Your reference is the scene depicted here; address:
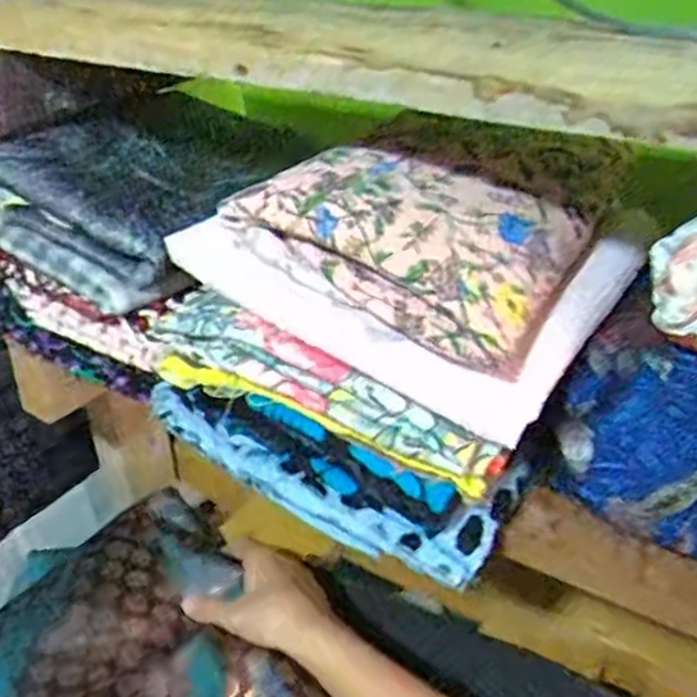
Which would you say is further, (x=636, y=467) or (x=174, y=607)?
(x=174, y=607)

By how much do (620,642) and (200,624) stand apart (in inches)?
11.76

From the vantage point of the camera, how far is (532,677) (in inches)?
22.27

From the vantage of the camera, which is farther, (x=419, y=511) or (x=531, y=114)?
(x=419, y=511)

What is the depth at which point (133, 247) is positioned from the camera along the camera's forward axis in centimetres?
43.6

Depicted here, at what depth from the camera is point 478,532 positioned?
0.377 metres

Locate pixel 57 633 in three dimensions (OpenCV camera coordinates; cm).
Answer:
(-19.9, 19.4, 53.2)

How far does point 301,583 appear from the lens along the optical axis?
531mm

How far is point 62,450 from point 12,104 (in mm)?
358

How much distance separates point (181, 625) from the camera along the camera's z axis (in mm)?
541

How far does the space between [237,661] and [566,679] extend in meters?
0.237

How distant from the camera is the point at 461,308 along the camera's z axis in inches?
13.01

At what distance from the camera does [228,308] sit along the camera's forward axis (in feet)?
1.348

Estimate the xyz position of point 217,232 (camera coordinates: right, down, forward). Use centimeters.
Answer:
(-6.9, -6.1, 40.6)

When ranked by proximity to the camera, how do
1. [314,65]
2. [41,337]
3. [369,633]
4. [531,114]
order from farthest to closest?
1. [369,633]
2. [41,337]
3. [314,65]
4. [531,114]

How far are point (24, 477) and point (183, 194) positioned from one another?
1.184 feet

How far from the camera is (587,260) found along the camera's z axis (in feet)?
1.324

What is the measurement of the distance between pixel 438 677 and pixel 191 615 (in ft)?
0.630

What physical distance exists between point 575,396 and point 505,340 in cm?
7.3

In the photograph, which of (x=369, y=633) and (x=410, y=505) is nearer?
(x=410, y=505)

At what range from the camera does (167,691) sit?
0.494 meters

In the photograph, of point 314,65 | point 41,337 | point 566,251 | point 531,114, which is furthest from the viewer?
point 41,337

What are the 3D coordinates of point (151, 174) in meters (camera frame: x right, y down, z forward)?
(-0.128, -0.113, 0.497)
